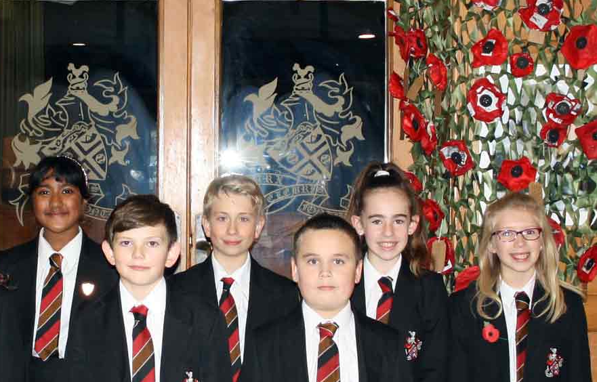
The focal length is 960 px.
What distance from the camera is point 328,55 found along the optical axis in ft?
11.7

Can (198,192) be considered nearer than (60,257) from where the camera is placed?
No

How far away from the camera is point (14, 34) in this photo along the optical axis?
11.3 ft

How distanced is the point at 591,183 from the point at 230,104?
4.12ft

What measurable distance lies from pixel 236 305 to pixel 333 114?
112cm

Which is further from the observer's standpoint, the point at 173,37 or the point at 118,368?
the point at 173,37

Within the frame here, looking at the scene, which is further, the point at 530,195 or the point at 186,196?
the point at 186,196

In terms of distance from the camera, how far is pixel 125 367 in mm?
2318

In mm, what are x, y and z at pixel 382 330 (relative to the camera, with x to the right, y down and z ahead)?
(209, 351, 2428)

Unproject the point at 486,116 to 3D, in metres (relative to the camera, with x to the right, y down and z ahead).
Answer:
(0.60, -0.23, 3.18)

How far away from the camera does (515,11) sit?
3227mm

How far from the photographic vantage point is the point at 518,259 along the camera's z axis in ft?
8.78

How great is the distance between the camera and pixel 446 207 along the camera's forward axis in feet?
10.7

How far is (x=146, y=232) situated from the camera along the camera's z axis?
2.35 meters

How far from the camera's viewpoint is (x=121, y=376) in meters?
2.31

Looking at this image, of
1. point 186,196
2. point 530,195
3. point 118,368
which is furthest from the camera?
point 186,196

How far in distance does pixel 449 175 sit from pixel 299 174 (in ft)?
1.83

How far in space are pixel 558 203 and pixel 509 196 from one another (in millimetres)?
580

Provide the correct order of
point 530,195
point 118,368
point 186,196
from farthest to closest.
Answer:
point 186,196
point 530,195
point 118,368

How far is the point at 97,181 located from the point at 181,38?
0.59 metres

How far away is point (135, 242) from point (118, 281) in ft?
0.84

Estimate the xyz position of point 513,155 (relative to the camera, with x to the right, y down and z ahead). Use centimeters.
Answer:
(68, -11, 319)

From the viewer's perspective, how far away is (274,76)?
354cm
